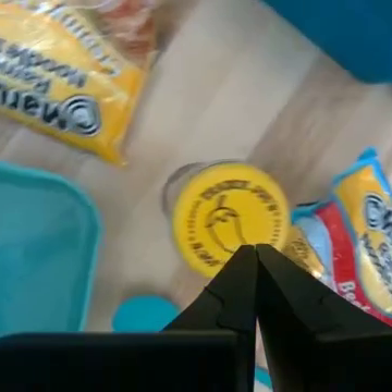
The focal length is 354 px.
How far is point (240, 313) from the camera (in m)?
0.064
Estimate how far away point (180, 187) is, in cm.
24.0
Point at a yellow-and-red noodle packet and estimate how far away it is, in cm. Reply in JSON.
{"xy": [386, 242], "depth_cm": 22.4}
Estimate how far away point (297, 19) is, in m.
0.234
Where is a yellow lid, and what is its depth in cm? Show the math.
Location: (227, 216)
Opposite edges: (172, 233), (280, 188)
Size in the image = sqrt((280 - 172)**2 + (233 - 188)**2) = 117 px
Actual size ~ 4.6 cm
Depth = focal length * actual size / size in the image = 354 * 4.6 / 117 = 13.9 cm
